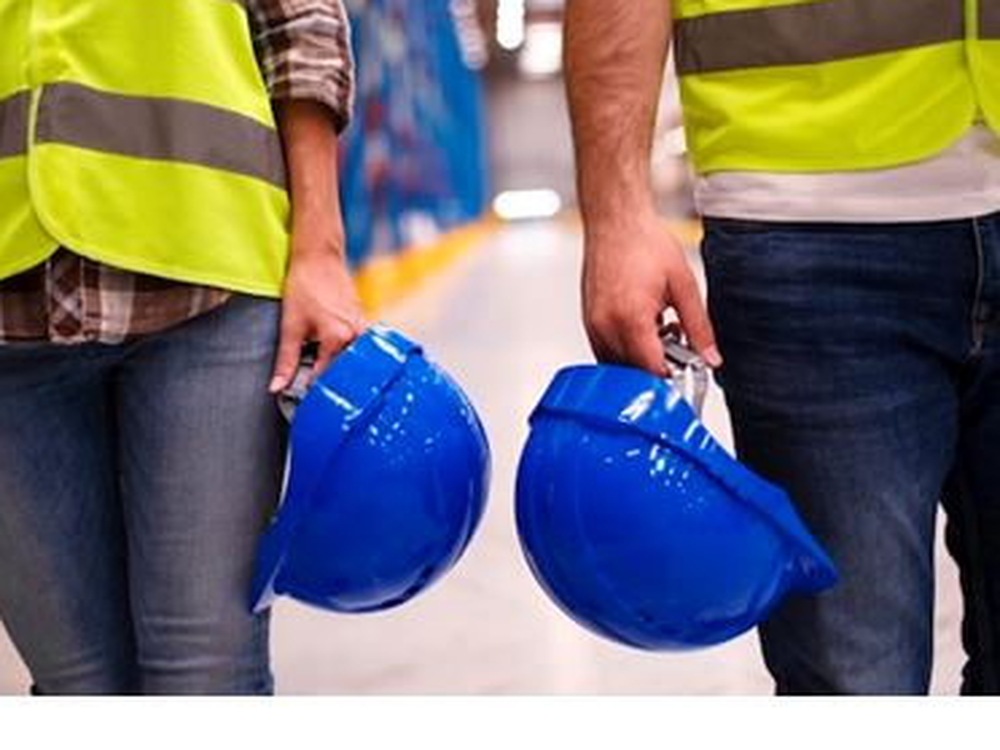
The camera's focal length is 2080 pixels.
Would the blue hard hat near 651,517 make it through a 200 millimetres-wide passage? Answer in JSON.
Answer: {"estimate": false}
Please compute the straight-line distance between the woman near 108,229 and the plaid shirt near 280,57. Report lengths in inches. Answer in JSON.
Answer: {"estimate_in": 9.7}
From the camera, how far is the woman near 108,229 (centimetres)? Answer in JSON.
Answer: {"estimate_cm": 185.4}
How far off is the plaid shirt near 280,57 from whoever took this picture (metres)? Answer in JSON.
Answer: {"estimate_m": 1.960}
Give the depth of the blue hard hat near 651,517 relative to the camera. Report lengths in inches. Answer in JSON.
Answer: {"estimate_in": 66.1}
